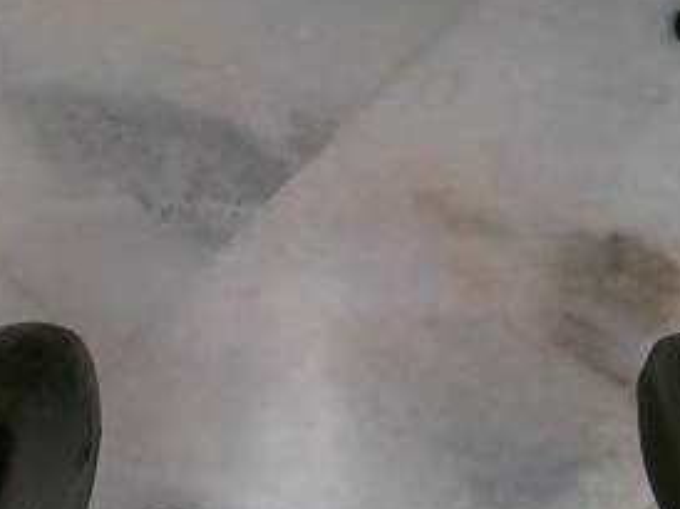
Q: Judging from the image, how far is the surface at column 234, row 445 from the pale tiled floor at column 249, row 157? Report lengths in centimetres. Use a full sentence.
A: Between the surface at column 234, row 445 and the pale tiled floor at column 249, row 157, the distance is 19.0 cm.
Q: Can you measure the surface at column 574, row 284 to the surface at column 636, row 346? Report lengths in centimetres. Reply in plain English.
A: Straight-line distance, the surface at column 574, row 284 to the surface at column 636, row 346: 5.7 cm.
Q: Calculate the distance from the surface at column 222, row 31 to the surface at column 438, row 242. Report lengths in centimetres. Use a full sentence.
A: Taking depth into account, the surface at column 222, row 31 and the surface at column 438, row 242 are 20.2 cm apart.
